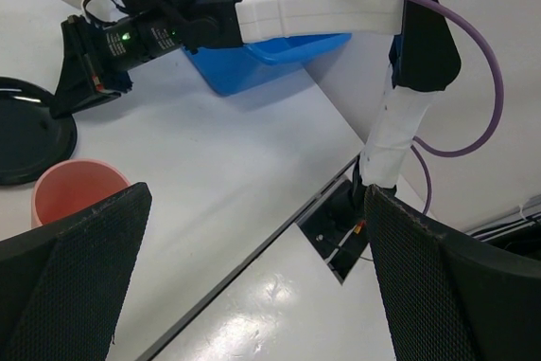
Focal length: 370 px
keeping the gripper still, which horizontal direction in the frame should the black plate at <16, 141> go to line up with it?
Answer: Right.
gripper close to the pink cup: should it move right or left to back off?
Answer: Right.
